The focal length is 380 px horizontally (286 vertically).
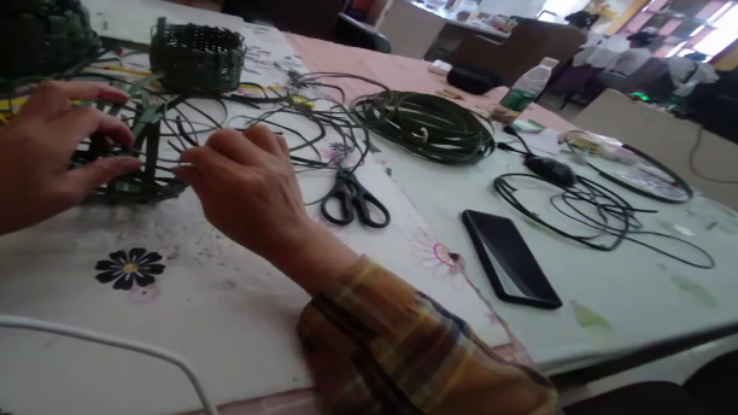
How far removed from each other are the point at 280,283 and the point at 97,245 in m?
0.162

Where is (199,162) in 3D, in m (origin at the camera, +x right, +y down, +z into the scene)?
(-0.119, -0.041, 0.246)

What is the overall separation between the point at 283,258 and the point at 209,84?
17.72 inches

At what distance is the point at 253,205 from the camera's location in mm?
251

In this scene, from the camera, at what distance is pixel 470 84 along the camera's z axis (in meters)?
1.161

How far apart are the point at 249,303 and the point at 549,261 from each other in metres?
0.391

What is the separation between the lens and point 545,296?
0.472 metres

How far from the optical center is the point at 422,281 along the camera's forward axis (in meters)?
0.417

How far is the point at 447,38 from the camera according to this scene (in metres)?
3.575

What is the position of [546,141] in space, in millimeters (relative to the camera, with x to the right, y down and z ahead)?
(437, -224, 977)

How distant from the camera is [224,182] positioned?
0.241m

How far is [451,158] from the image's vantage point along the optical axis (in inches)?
26.30

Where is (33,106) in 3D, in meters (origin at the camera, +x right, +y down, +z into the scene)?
(-0.211, -0.082, 0.202)

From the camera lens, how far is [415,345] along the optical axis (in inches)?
11.01

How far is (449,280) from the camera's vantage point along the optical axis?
435 mm

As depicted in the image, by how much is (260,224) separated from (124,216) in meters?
0.175

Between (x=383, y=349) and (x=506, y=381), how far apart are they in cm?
8.3
